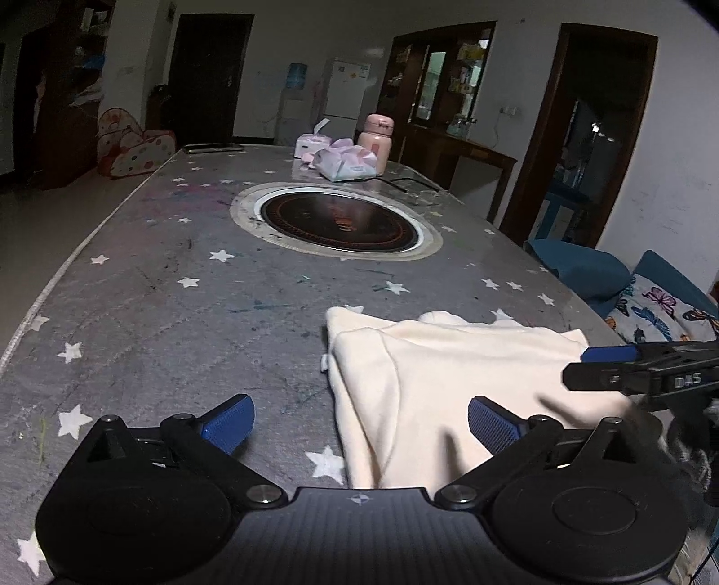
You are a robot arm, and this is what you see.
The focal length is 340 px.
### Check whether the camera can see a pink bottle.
yes

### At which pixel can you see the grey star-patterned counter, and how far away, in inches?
(157, 315), 9.0 inches

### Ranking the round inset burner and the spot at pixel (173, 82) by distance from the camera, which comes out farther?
The spot at pixel (173, 82) is the more distant one.

